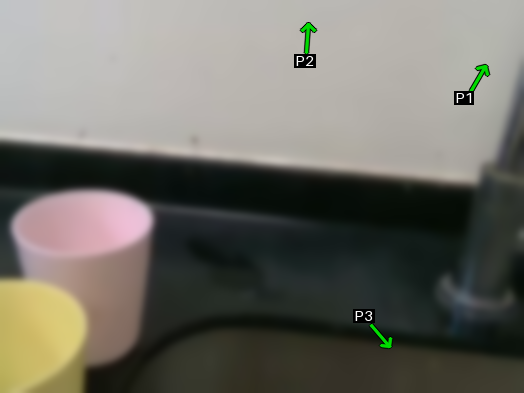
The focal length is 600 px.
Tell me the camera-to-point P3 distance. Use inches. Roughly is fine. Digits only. 15
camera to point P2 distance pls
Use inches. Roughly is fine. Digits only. 18
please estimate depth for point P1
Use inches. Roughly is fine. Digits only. 19
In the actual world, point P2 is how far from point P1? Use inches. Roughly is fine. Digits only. 5
